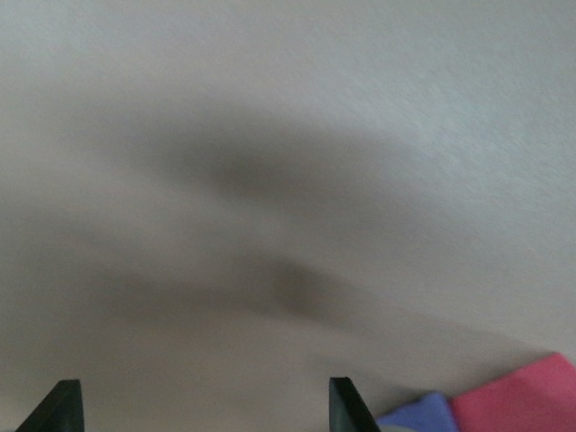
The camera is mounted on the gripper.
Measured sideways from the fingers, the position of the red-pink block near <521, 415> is 0.14 meters to the right.
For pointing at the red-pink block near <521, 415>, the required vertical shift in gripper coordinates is down.
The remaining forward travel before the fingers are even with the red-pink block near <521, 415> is 0.02 meters.
